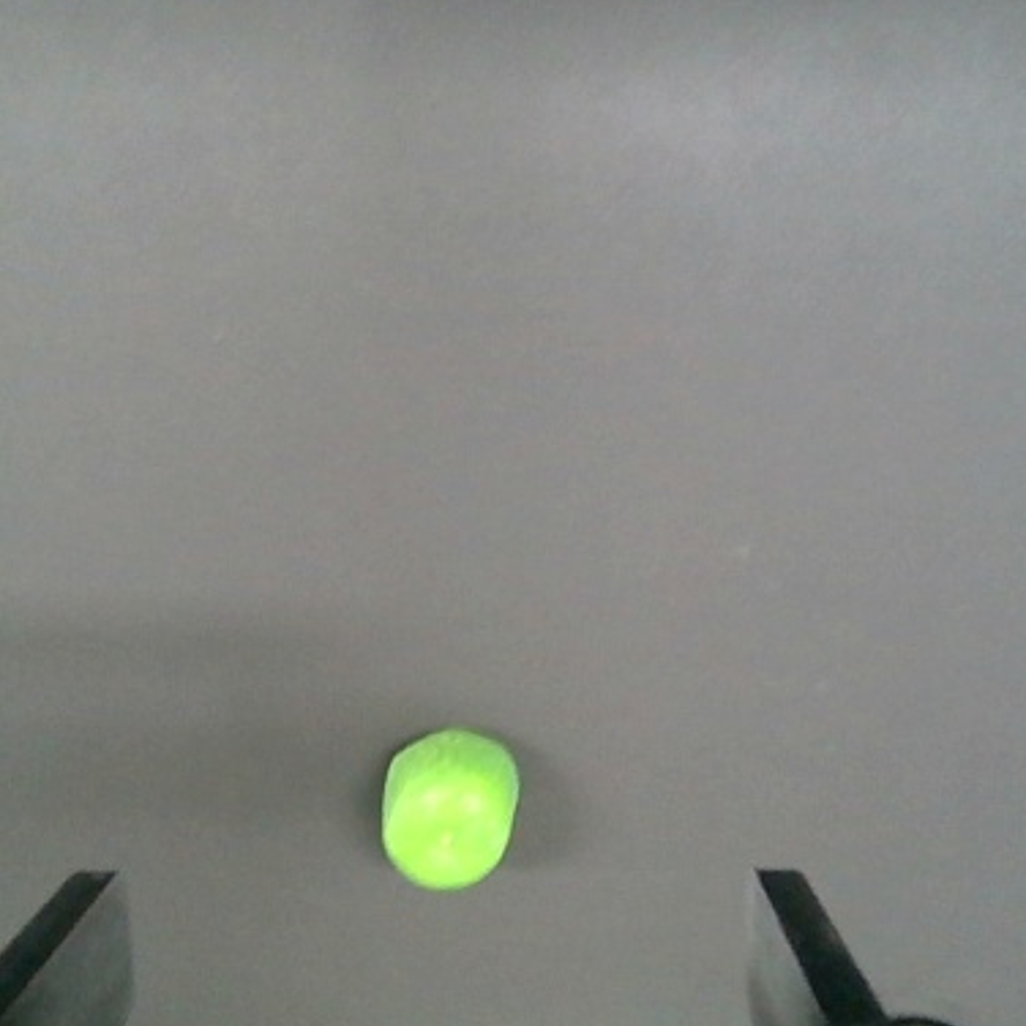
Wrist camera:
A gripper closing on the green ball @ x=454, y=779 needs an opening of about 66 millimetres.
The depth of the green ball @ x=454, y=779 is 527 millimetres.
